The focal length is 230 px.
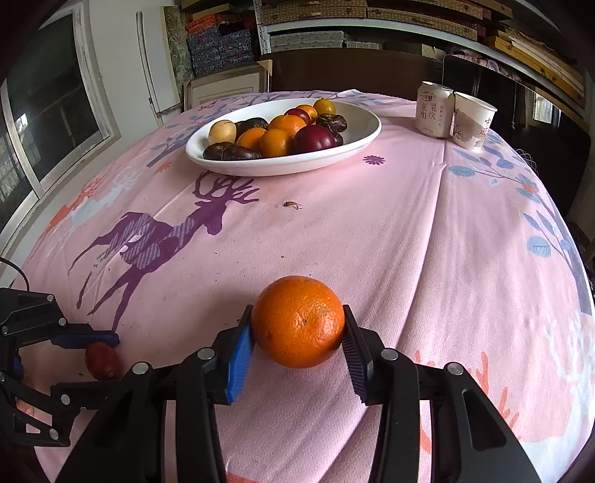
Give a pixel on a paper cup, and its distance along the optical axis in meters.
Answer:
(472, 121), 0.221 meters

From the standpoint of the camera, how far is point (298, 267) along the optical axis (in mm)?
156

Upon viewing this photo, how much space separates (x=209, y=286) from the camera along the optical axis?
152 mm

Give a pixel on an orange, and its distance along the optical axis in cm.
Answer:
(298, 321), 9.3 cm

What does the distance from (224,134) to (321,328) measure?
10.36 inches

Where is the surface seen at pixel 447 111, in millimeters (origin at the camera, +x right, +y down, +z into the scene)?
(232, -221, 249)

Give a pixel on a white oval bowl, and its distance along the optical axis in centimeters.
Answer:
(364, 139), 20.0 centimeters

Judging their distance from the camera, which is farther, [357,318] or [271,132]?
[271,132]

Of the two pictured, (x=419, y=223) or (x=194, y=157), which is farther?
(x=194, y=157)

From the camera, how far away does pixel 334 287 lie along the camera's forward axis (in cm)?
14.3

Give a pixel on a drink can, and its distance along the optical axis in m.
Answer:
(434, 110), 0.256 m

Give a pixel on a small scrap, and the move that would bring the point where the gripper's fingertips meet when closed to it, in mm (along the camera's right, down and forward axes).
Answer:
(293,204), offset (-6, -79, 68)

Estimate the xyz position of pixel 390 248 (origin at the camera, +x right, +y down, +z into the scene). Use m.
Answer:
(0.066, -0.003, 0.157)

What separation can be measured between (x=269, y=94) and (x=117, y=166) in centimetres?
42.3

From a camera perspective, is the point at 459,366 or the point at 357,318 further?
the point at 357,318

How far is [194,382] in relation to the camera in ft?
0.202

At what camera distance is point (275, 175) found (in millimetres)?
233

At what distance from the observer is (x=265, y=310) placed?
0.323 ft

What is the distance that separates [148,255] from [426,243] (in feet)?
0.779

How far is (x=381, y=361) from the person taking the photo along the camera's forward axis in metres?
0.076

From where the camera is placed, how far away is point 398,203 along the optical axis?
18.9cm

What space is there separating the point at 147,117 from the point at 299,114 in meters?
1.396
